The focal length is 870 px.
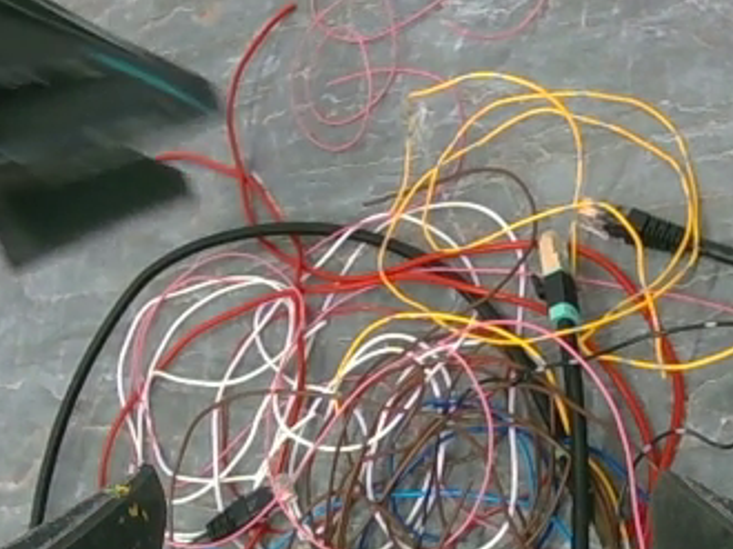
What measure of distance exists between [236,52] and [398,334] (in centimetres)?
23.6

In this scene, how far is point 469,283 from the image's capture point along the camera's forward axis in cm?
37.3

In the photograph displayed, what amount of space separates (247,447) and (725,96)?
0.255 meters

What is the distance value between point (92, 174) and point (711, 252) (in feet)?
0.800

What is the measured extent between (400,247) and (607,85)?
4.49 inches

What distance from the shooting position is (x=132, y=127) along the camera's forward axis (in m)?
0.274

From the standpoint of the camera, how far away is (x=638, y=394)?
0.315 m

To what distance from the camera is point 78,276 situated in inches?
20.49

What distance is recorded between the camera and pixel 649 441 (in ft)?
0.995

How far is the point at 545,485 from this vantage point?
30.6cm

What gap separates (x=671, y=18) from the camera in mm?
379

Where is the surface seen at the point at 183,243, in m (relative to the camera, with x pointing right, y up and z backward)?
(-0.099, 0.016, -0.482)

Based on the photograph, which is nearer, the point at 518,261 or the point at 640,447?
the point at 640,447

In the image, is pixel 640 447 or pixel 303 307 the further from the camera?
pixel 303 307

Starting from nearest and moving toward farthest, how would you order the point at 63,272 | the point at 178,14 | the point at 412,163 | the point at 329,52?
the point at 412,163
the point at 329,52
the point at 63,272
the point at 178,14

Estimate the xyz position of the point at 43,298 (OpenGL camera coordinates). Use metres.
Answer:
(-0.192, -0.016, -0.529)

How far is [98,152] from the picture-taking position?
0.362 m

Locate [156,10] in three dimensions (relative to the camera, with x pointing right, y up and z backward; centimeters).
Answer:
(-13.4, 16.8, -58.7)

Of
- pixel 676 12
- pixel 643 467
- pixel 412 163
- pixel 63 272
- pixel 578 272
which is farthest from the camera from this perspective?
pixel 63 272

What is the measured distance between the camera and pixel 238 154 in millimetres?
484

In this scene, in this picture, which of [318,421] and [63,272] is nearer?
[318,421]

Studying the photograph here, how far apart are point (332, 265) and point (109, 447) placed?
0.494 feet

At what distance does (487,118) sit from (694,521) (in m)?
0.307
